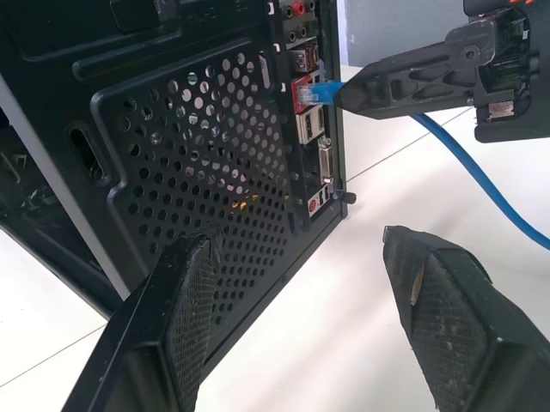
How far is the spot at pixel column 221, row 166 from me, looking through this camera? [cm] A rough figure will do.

17 centimeters.

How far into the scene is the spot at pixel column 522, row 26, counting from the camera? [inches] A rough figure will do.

5 inches.

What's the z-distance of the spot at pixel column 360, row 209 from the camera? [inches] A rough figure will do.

12 inches.

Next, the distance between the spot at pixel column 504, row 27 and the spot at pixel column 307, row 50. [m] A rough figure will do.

0.11 meters.

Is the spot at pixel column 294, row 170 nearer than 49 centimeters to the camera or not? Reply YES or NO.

YES.

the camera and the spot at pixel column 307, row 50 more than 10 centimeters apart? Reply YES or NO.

YES.

